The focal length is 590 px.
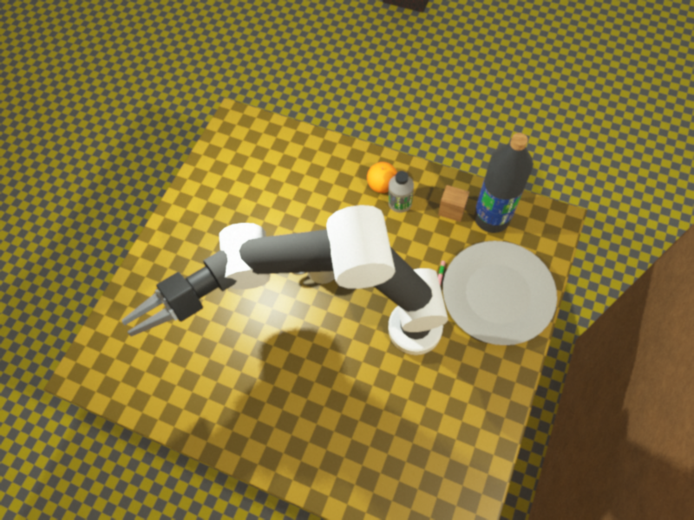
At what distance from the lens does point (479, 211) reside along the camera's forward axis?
1.371 m

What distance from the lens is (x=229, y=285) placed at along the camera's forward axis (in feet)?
3.594

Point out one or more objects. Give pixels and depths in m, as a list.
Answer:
- bottle [401, 192]: 1.367 m
- block [453, 203]: 1.371 m
- plate [500, 293]: 1.338 m

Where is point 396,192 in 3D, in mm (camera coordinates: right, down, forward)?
(114, -157, 1371)

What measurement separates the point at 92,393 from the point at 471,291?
2.872 feet

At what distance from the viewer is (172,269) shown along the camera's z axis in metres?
1.412

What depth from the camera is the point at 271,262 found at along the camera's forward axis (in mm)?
1012

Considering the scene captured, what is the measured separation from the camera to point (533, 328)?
4.224ft

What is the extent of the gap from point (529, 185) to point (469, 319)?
1278mm

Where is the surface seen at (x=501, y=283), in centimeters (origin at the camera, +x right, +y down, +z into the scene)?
(35.5, 5.5, 134.8)

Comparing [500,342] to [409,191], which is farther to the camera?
[409,191]

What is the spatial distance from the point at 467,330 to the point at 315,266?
491 millimetres

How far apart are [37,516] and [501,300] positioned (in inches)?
67.34

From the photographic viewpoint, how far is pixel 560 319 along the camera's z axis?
2.165 metres

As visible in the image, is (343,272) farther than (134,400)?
No

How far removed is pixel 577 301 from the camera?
7.189 ft

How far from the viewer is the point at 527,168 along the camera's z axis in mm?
1190

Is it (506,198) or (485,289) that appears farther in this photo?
(485,289)
